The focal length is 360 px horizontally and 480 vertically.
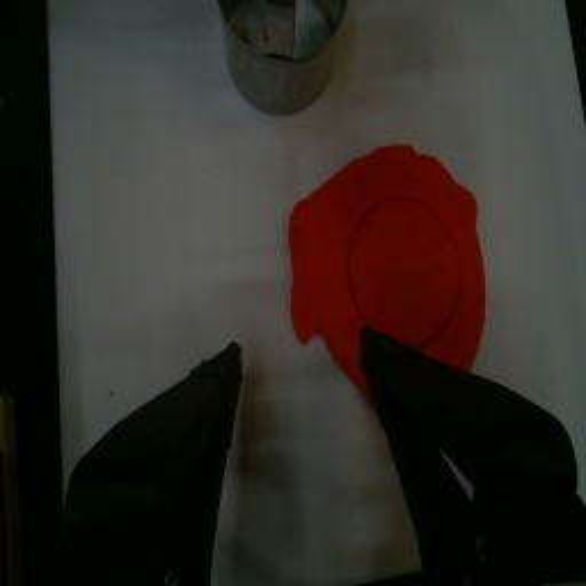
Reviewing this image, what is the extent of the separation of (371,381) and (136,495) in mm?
91

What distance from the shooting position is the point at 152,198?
181 mm

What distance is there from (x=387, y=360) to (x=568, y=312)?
5.12 inches

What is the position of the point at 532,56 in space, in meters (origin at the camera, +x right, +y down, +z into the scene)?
(0.131, -0.100, 0.195)

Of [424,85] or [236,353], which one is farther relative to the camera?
[424,85]

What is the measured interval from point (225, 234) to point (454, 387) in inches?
4.89

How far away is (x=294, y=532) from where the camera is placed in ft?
0.53

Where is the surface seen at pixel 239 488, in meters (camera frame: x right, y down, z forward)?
(-0.026, 0.065, 0.163)

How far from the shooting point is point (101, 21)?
0.620 feet

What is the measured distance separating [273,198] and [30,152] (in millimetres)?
122

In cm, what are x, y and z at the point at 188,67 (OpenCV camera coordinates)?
(-5.6, -9.2, 18.8)

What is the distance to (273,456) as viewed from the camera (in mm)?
165

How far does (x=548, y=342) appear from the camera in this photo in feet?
0.59

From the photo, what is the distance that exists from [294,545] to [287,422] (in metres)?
0.04

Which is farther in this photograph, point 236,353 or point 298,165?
point 298,165

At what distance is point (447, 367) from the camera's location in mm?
103

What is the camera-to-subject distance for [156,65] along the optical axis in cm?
18.8

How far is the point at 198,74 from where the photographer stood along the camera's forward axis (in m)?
0.19

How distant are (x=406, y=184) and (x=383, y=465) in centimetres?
10.3

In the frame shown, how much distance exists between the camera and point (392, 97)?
189mm
